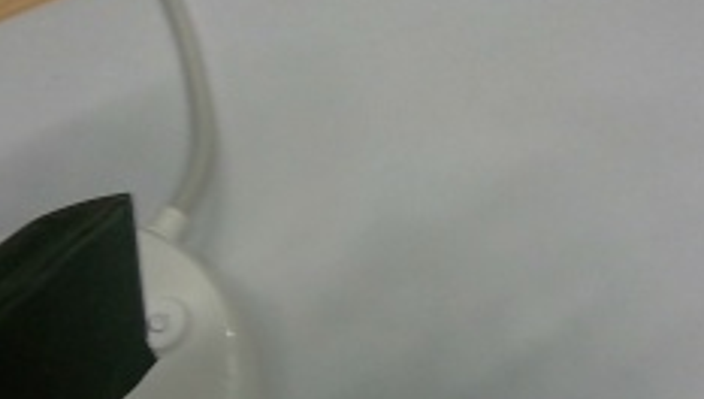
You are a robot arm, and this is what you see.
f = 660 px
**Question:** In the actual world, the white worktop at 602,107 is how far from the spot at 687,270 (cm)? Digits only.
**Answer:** 7.3

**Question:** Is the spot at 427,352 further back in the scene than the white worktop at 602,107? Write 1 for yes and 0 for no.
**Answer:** 0

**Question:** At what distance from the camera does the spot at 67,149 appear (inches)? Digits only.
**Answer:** 10.3

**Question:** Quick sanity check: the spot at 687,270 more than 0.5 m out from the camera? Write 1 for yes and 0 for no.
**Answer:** 0

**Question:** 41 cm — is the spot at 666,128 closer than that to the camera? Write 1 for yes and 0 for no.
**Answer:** 1

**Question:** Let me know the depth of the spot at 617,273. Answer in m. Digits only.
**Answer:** 0.216

